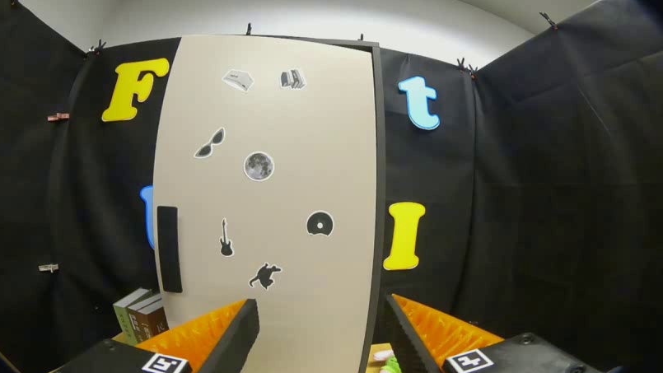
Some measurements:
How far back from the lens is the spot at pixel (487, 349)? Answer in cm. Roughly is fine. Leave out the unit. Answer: 7
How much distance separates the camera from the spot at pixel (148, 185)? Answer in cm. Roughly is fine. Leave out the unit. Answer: 74
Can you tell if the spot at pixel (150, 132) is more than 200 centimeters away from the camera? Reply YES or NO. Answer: NO
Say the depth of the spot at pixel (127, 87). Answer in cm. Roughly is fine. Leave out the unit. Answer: 72
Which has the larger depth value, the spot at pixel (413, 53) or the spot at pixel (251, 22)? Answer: spot at pixel (413, 53)
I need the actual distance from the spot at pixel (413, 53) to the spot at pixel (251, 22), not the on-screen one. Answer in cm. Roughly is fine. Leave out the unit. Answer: 78
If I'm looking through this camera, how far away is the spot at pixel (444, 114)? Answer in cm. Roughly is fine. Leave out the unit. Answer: 111
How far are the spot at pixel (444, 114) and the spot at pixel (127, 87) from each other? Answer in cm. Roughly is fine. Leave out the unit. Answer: 133
